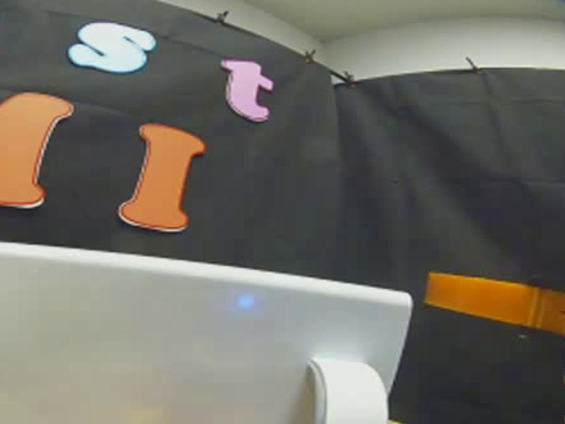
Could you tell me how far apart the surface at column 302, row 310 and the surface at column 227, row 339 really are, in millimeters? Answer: 29 millimeters
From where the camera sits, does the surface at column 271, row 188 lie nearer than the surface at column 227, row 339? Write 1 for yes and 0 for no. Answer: 0
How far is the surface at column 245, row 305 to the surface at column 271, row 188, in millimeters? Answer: 846 millimeters
